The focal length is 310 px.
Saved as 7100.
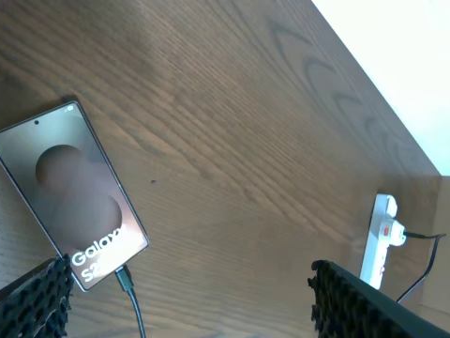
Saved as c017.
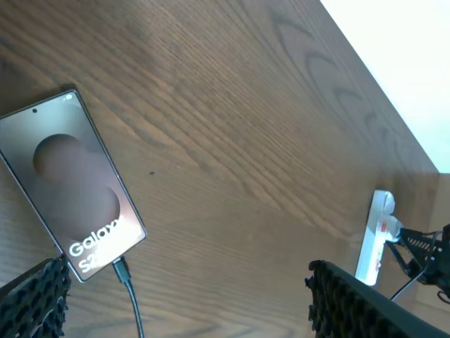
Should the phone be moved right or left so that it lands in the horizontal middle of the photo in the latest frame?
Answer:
Right.
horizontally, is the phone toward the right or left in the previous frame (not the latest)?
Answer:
Left.
